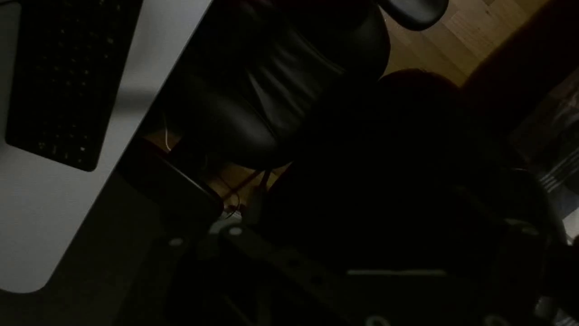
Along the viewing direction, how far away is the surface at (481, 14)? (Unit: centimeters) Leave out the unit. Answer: 113.0
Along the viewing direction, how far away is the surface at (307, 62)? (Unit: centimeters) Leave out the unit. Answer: 77.0
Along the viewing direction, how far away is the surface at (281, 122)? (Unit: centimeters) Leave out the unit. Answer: 81.2
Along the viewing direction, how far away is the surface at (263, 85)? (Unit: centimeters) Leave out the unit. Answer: 78.3
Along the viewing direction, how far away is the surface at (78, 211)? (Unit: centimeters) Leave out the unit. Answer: 61.3
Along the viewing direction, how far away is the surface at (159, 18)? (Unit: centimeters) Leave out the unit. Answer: 47.9
